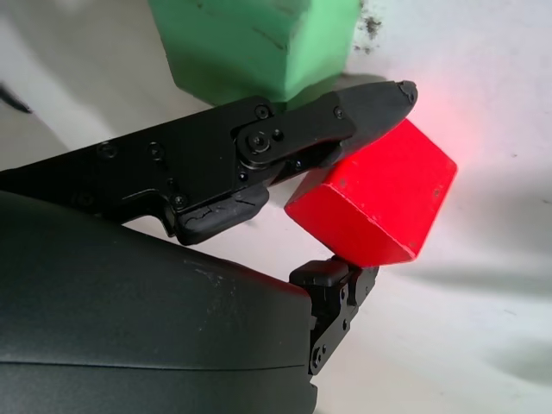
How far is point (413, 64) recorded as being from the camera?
0.118 meters

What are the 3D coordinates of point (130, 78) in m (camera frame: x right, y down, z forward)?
(-0.118, -0.100, 0.260)

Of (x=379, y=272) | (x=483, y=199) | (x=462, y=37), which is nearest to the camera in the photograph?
(x=462, y=37)

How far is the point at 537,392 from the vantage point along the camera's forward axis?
0.297 meters

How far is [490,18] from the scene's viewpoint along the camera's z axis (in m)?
0.094

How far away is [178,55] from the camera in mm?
112

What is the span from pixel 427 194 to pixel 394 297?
0.676 feet

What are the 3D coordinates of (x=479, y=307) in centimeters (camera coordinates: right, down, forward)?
(13.6, 6.9, 23.4)

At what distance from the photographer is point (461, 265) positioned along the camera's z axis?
20.4 centimetres

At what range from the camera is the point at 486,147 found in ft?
0.420

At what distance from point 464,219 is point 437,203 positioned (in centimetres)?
5.1

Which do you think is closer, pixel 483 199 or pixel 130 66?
pixel 483 199

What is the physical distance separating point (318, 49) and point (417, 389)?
2.050 feet

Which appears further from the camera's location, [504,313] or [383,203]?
[504,313]

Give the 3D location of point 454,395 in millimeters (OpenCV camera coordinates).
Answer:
(247, 271, 485)

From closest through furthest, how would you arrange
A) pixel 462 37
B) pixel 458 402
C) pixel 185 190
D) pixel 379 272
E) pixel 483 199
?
pixel 185 190, pixel 462 37, pixel 483 199, pixel 379 272, pixel 458 402

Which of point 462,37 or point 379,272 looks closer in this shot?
point 462,37

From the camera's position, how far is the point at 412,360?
0.461 m

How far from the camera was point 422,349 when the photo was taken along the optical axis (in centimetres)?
39.4

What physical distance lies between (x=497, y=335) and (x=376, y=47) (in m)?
0.241

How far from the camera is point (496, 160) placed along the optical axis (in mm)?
131

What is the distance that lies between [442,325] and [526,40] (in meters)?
0.266

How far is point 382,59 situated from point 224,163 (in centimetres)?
7.8
